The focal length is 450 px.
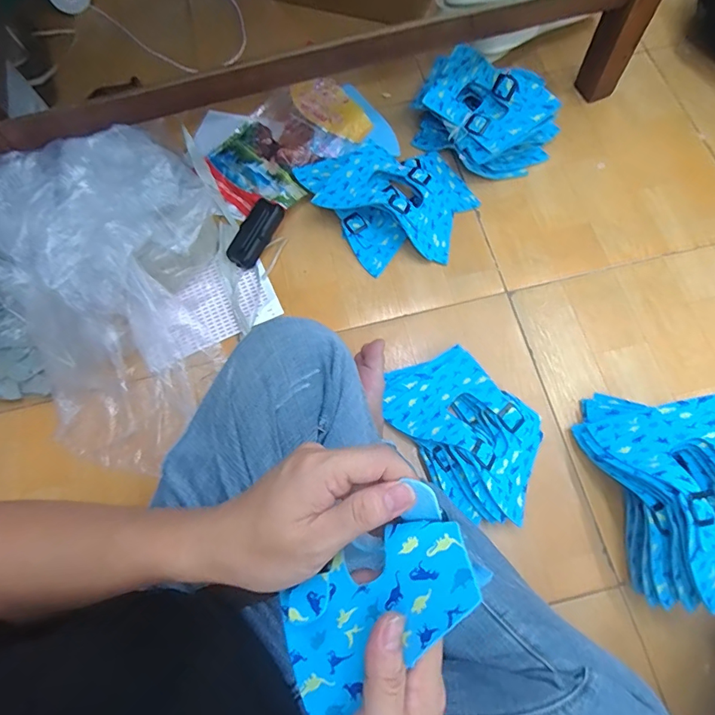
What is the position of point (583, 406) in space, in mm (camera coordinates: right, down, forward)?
(299, 65, 595)

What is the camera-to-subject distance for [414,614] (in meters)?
0.229

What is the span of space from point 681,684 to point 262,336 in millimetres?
600

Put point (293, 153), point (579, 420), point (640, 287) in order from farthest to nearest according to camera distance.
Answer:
point (293, 153)
point (640, 287)
point (579, 420)

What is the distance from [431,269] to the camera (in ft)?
2.245

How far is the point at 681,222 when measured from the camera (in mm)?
688

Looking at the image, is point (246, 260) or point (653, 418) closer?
point (653, 418)

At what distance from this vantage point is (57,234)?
0.547 m

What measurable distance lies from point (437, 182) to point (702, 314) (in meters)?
0.429

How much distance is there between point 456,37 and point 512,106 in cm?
12.4

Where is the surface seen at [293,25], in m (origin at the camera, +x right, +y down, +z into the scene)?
(-0.133, -0.690, 0.932)

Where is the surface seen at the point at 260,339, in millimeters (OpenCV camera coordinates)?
(-93, -17, 431)

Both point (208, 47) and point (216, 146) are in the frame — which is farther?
point (208, 47)

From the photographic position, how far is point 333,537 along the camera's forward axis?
22.8cm

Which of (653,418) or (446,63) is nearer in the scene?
(653,418)

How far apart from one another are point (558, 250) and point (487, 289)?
130 millimetres

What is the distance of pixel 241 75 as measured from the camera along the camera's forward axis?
23.22 inches

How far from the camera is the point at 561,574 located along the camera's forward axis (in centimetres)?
54.4

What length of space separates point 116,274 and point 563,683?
2.058ft

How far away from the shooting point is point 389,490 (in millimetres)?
237

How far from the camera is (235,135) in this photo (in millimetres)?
763

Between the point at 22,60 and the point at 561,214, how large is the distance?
1037mm

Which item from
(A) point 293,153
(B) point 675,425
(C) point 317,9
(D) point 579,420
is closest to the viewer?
(B) point 675,425
